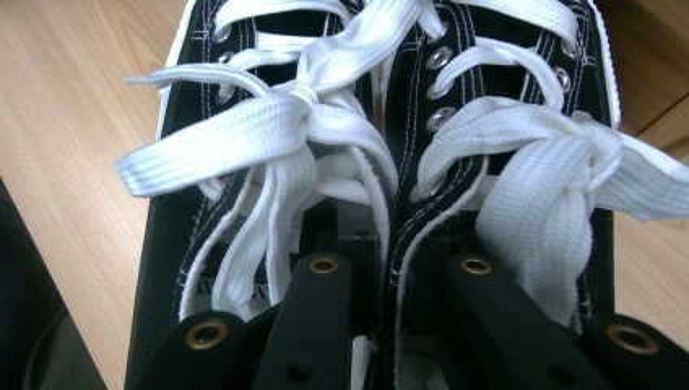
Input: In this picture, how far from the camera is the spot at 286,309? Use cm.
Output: Roughly 6.2 cm
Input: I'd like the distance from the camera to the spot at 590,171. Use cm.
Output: Roughly 8.1 cm
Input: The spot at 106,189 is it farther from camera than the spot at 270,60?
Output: Yes
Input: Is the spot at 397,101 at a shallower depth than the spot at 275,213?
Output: No
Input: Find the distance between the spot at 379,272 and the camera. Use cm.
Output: Roughly 8.7 cm
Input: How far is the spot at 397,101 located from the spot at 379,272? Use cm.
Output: Roughly 6.2 cm
